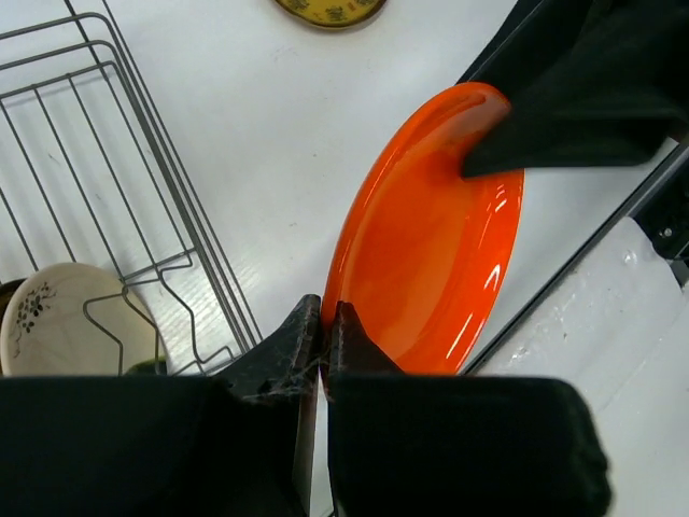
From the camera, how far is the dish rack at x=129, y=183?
About 15.9 in.
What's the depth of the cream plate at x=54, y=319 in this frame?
About 12.2 in.
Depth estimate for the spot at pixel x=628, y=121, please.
About 6.7 in.
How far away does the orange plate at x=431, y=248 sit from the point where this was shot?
About 7.9 in.
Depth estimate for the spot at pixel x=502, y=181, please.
About 8.7 in.
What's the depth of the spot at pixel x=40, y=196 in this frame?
About 15.2 in.
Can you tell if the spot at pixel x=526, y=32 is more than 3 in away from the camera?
Yep.
